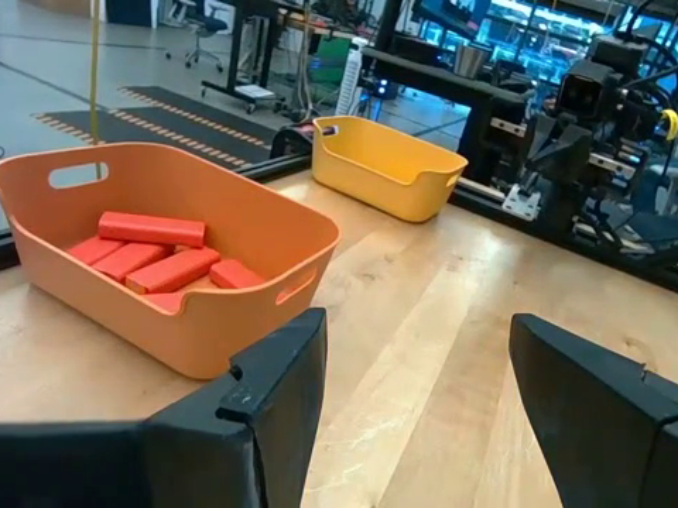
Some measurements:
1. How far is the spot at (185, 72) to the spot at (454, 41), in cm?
421 cm
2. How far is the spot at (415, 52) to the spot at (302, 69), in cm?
329 cm
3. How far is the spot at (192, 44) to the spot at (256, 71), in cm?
131 cm
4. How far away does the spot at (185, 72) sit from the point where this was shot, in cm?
484 cm
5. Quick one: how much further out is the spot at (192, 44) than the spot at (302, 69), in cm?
97 cm
